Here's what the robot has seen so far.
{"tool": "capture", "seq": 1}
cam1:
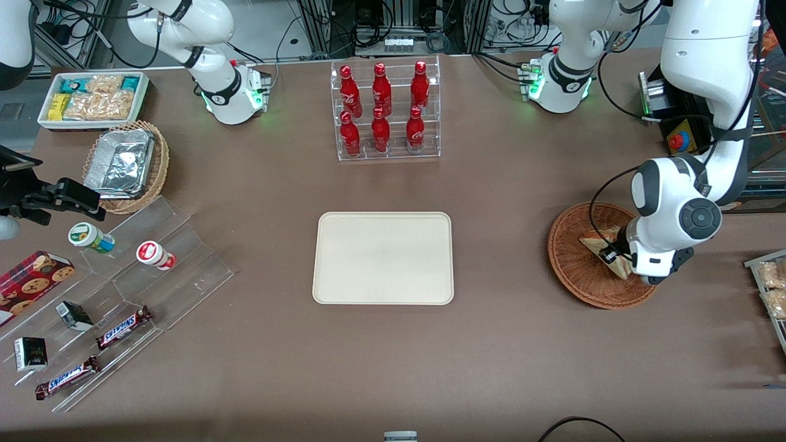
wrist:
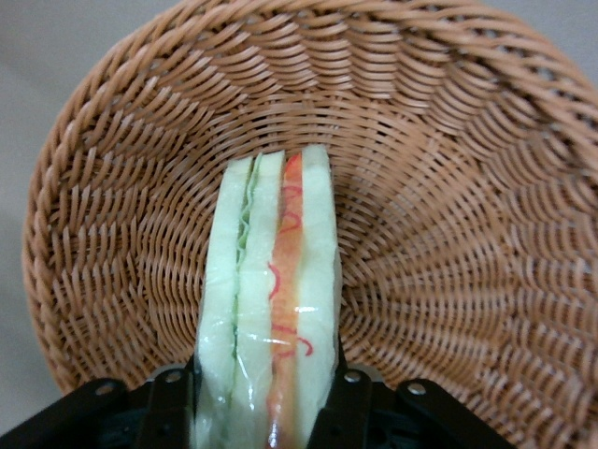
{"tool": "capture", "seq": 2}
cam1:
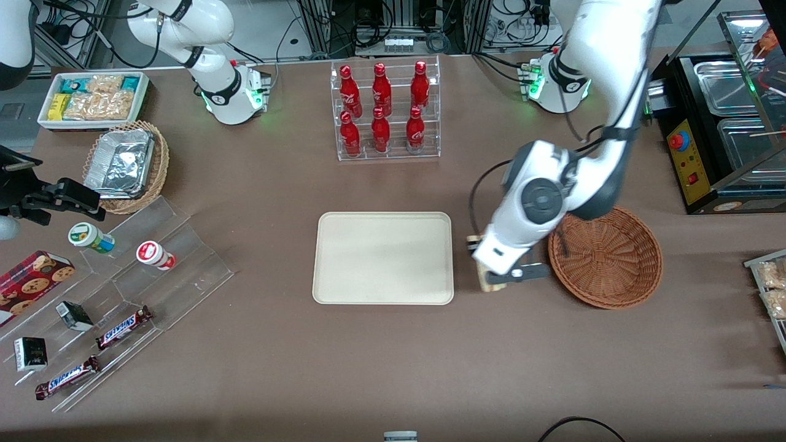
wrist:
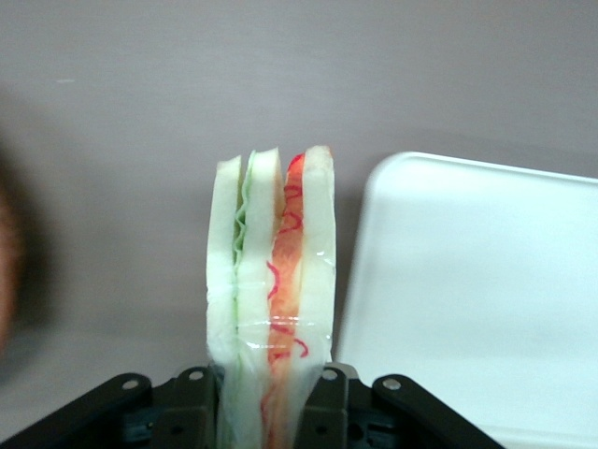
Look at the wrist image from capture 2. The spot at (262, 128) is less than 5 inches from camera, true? No
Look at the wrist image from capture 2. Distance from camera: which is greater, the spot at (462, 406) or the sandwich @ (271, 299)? The spot at (462, 406) is deeper.
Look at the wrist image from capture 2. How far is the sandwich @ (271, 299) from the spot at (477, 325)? About 10.8 inches apart.
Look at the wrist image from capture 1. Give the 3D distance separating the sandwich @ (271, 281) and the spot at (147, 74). Close to 4.2 inches.
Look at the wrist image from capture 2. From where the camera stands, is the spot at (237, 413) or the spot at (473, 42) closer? Pretty sure it's the spot at (237, 413).
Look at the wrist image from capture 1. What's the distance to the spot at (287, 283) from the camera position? 4.9 inches from the camera.
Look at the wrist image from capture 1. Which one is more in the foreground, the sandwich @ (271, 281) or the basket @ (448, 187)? The sandwich, by the look of it.
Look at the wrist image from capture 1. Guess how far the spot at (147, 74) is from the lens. I'd say 6.1 inches.
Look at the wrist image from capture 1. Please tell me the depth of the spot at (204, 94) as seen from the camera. It's 6.9 inches away.
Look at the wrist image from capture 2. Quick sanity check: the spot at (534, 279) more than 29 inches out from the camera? No
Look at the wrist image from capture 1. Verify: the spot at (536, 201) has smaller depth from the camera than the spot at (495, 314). Yes
